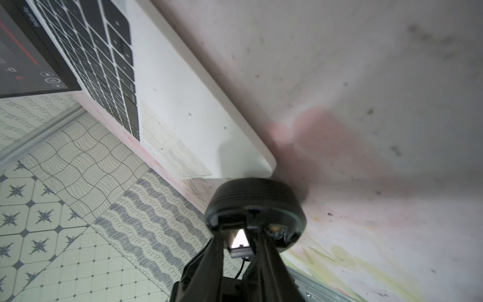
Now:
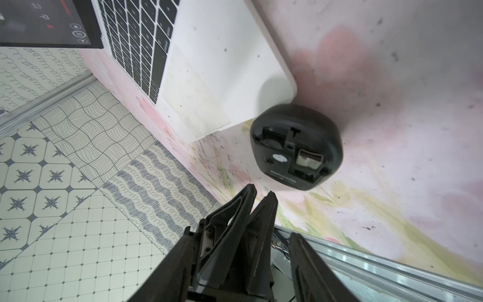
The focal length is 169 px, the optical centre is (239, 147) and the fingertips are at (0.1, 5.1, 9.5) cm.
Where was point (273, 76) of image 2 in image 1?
[245, 146]
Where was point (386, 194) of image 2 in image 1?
[399, 274]
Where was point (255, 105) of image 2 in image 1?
[231, 167]
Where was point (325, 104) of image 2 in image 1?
[311, 177]
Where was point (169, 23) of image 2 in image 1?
[130, 80]
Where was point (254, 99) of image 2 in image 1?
[230, 162]
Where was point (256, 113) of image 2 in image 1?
[232, 175]
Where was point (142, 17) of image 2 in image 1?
[105, 71]
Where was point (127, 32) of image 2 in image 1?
[97, 81]
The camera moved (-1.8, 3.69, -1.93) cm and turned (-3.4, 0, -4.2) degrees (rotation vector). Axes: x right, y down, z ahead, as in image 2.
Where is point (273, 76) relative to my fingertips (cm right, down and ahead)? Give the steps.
In image 1: (245, 146)
Lens distortion: small
With the camera's turn undone = (245, 146) rotated by (3.4, 0, 4.2) degrees = (245, 136)
Shift in y = 136 - 76 = 60 px
Pixels from centre = 136 - 147 = -11 px
Depth = (focal length * move down - pixels from centre * move ahead) / shift = (169 * 3.69 - (-11) * (-1.93)) / 60 = (623.61 - 21.23) / 60 = 602.38 / 60 = 10.0 cm
Right of the camera: about 2.1 cm
Down from the camera: about -4.0 cm
Offset = (right, down, depth) - fingertips = (2.1, -4.0, 10.0) - (0.1, 5.1, 9.5) = (2.0, -9.1, 0.5) cm
Would closing now pinch that exact spot? no
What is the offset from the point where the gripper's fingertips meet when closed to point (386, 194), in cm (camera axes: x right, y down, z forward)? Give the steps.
In image 1: (399, 274)
Lens distortion: small
With the camera's turn undone = (399, 274) rotated by (3.4, 0, 4.2) degrees = (383, 270)
Shift in y = 270 - 194 = 76 px
Pixels from centre = 270 - 147 = 123 px
Depth = (focal length * move down - pixels from centre * move ahead) / shift = (169 * 3.69 - 123 * (-1.93)) / 76 = (623.61 - (-237.39)) / 76 = 861 / 76 = 11.3 cm
Right of the camera: about 9.9 cm
Down from the camera: about 2.9 cm
Offset = (right, down, depth) - fingertips = (9.9, 2.9, 11.3) - (0.1, 5.1, 9.5) = (9.8, -2.2, 1.8) cm
Would closing now pinch that exact spot? no
